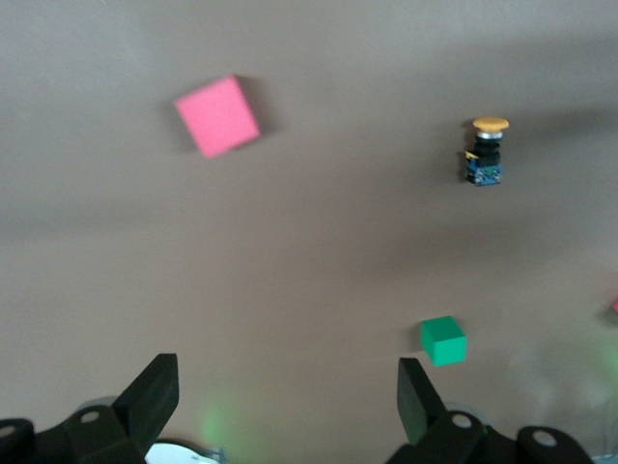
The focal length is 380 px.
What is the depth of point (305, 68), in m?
0.411
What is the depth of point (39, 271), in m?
0.469
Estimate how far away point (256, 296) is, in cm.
52.9
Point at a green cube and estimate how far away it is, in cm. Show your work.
Pixel: (442, 338)
Edge pixels: (439, 318), (448, 364)
Apparent size = √((448 − 439)² + (364 − 318)²) = 47 px
Physical size ≈ 6.8 cm
Distance from the camera = focal length × physical size / apparent size = 380 × 6.8 / 47 = 55.0 cm
